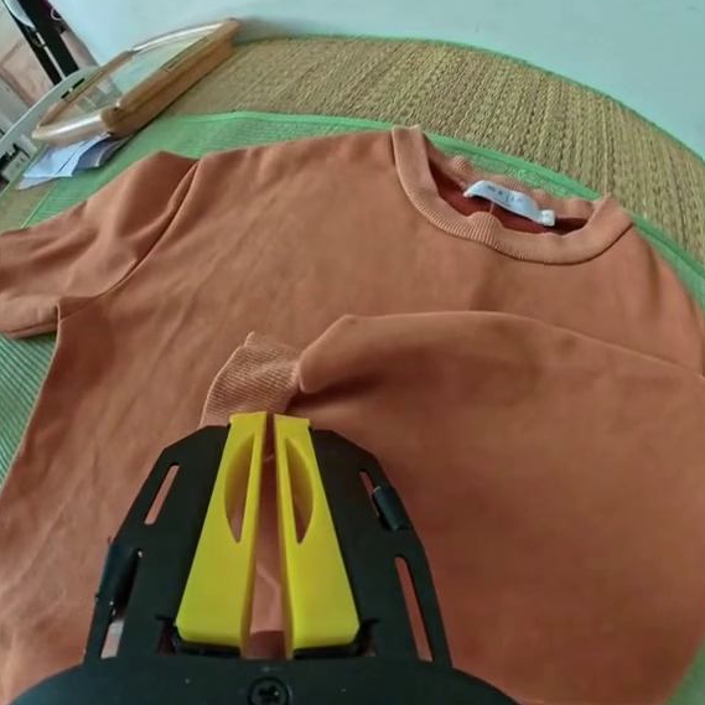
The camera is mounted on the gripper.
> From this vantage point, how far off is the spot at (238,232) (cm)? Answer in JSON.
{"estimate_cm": 29.4}
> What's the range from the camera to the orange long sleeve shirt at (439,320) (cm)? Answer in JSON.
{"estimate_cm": 21.5}
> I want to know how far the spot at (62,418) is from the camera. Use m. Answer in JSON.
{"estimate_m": 0.234}
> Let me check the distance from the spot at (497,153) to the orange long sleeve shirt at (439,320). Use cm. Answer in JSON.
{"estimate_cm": 22.8}
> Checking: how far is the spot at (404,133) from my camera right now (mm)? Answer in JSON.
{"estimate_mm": 298}
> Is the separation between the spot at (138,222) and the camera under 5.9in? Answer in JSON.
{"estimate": false}
